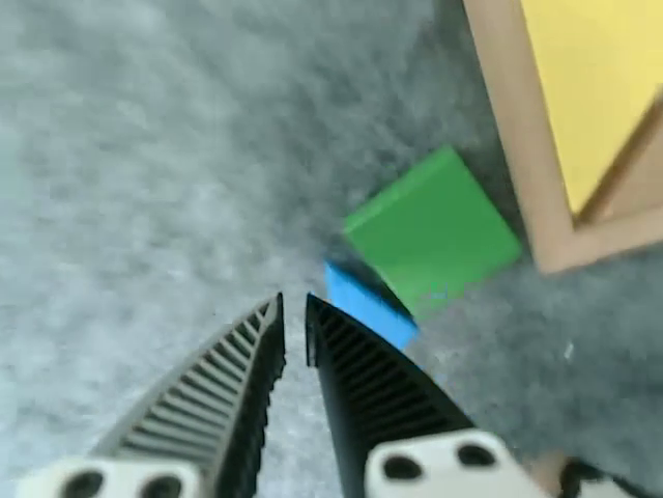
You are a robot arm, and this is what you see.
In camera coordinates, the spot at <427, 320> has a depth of 6 in.
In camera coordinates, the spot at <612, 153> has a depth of 5 in.
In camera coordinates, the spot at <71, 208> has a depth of 6 in.
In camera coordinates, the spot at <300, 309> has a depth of 6 in.
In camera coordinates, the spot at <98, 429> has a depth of 7 in.
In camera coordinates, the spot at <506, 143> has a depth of 5 in.
